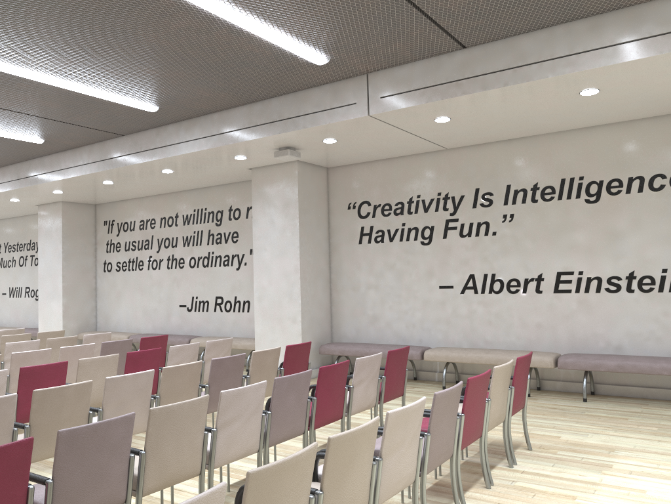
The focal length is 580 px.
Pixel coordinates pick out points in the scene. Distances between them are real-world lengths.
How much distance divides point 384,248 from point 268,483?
24.0 ft

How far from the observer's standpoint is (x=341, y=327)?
9.86 m

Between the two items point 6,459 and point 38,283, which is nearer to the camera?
point 6,459

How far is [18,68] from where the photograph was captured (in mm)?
6395

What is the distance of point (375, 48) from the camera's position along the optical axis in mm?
6141

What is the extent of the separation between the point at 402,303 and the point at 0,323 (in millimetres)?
12586

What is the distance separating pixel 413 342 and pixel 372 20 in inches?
204

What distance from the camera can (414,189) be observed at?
9144mm

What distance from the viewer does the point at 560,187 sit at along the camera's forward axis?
791 cm

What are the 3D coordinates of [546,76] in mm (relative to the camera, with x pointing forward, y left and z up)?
(5720, -2080, 1731)

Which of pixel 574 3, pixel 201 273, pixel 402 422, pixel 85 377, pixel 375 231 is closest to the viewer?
pixel 402 422

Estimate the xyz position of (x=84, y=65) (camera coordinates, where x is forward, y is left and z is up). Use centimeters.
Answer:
(637, 276, 205)

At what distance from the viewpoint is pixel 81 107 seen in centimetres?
787

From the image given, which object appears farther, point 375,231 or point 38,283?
point 38,283

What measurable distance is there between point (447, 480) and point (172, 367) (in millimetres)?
2431

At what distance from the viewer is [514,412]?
4966 mm

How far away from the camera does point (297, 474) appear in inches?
93.7

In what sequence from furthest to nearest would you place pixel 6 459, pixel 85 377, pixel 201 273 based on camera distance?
pixel 201 273
pixel 85 377
pixel 6 459

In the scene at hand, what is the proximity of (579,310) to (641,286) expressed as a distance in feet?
2.66

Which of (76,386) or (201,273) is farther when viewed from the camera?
(201,273)

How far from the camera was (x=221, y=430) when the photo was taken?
12.4 feet

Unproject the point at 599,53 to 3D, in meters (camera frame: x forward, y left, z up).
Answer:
(5.45, -2.48, 1.86)

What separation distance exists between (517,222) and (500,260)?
591 mm
